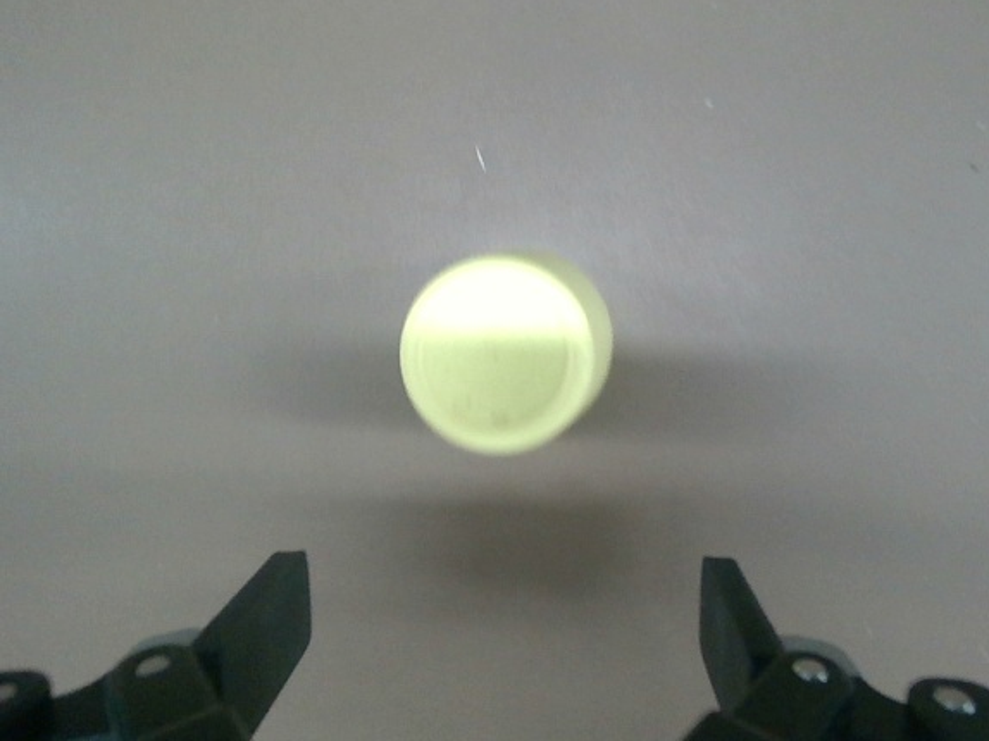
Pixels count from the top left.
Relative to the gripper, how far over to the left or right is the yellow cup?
The side-to-side move that centers the gripper on the yellow cup is 0.1 inches left.
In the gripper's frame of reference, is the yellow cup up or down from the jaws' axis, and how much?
From the hand camera's perspective, the yellow cup is offset from the gripper centerline by 2.2 inches up.
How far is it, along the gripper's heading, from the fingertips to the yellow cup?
The remaining forward travel before the fingers are even with the yellow cup is 1.2 inches.
